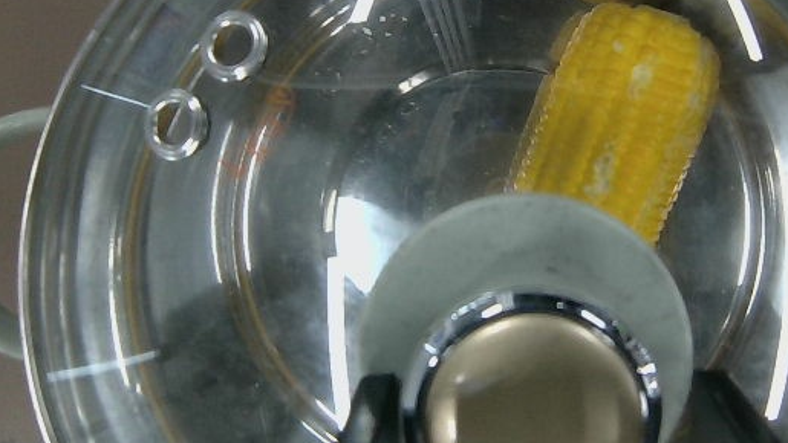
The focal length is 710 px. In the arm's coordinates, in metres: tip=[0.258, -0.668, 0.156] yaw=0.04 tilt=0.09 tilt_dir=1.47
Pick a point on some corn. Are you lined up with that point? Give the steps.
Corn: pixel (617, 122)
Where the gripper would land: (542, 405)
Gap right in the picture ~ 0.029 m
Gap up in the picture ~ 0.064 m
Picture right, in the arm's axes = (cos(yaw), sin(yaw)) = (cos(0.04), sin(0.04)) = (0.999, 0.040)
Picture up, in the arm's axes = (-sin(yaw), cos(yaw)) = (-0.040, 0.999)
Move = gap right * picture right + gap up * picture up = 0.029 * (0.999, 0.040) + 0.064 * (-0.040, 0.999) = (0.026, 0.065) m
Target = tip + move = (0.258, -0.668) + (0.026, 0.065) = (0.284, -0.603) m
Length of the move = sqrt(0.026**2 + 0.065**2) = 0.070 m
Lined up (within 0.02 m)? 0.070 >= 0.02, so no
